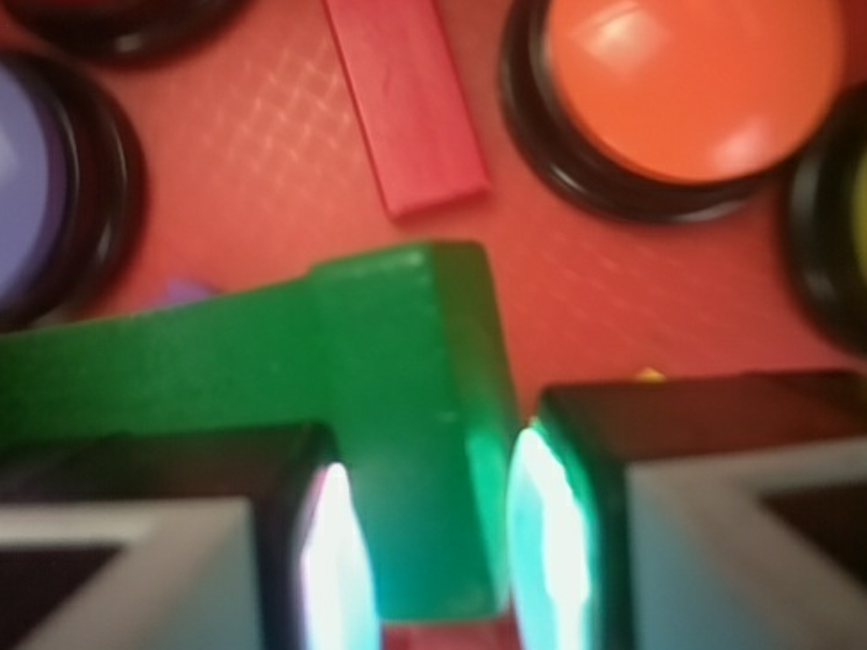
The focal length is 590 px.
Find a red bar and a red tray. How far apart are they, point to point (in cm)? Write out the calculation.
Red bar: at (405, 88), depth ≈ 15.6 cm
Red tray: at (262, 187), depth ≈ 16.7 cm
Difference across the image ≈ 4.8 cm
Depth difference = 16.7 − 15.6 = 1.1 cm
Distance = √(difference across the image² + depth difference²) = √(4.8² + 1.1²) = 4.9 cm
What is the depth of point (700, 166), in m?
0.135
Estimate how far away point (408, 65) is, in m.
0.156
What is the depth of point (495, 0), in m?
0.168
